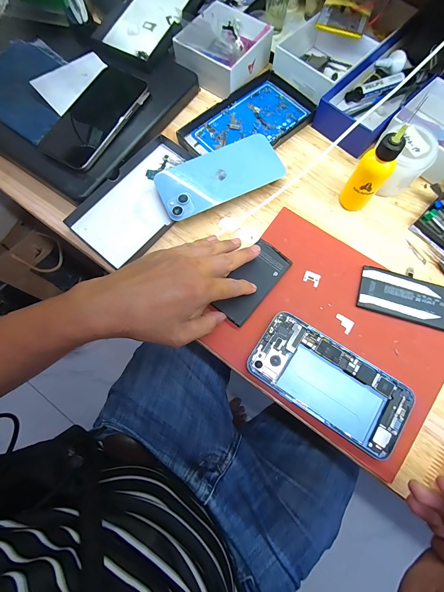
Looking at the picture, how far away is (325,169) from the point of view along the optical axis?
356 mm

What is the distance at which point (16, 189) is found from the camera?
14.15 inches

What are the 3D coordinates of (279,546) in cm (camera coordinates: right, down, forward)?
(8.0, 35.3, 37.7)

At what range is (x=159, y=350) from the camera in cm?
48.4

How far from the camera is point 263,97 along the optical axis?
15.17 inches

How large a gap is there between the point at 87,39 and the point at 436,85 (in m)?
0.488

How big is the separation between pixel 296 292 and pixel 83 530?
0.315 metres

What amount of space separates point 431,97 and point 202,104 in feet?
1.028

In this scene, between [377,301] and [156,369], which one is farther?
[156,369]

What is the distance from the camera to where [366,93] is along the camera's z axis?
0.374 m

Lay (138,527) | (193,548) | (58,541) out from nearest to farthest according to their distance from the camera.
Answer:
(58,541) < (138,527) < (193,548)

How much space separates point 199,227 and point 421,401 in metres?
0.310

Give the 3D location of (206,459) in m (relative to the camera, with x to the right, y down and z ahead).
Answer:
(-0.023, 0.251, 0.412)

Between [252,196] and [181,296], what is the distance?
195mm

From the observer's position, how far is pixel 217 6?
1.278 ft

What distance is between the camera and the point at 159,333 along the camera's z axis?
229 millimetres

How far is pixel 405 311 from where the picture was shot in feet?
0.961

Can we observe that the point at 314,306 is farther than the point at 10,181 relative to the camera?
No

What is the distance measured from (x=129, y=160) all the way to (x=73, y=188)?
0.081m

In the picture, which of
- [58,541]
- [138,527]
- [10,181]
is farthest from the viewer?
[10,181]

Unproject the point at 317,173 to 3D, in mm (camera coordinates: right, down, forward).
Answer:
(127, -162, 356)

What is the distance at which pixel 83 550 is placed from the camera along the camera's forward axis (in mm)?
233
